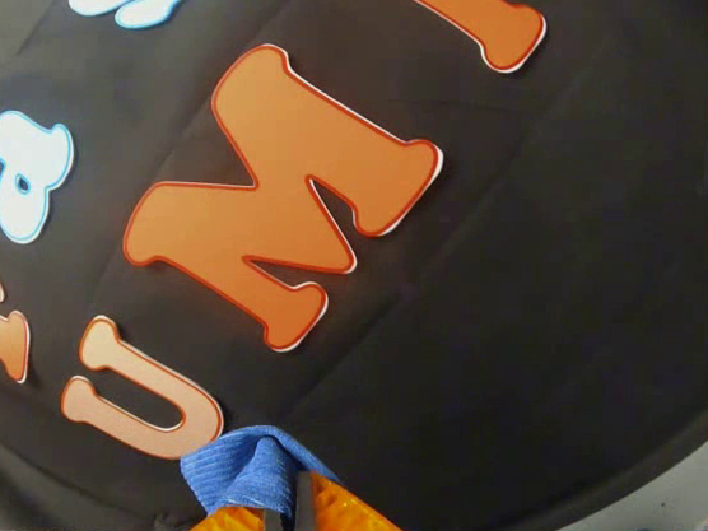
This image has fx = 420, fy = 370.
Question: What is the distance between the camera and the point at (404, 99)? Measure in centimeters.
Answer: The camera is 50.1 centimeters from the point at (404, 99).

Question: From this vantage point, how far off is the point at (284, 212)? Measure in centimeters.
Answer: Somewhere near 52.7 centimeters.

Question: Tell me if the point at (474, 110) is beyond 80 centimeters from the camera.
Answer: no

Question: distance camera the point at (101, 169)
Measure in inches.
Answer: About 19.9 inches.

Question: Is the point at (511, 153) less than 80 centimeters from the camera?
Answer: yes

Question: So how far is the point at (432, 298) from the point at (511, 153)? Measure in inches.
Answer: About 10.3 inches, straight-line.

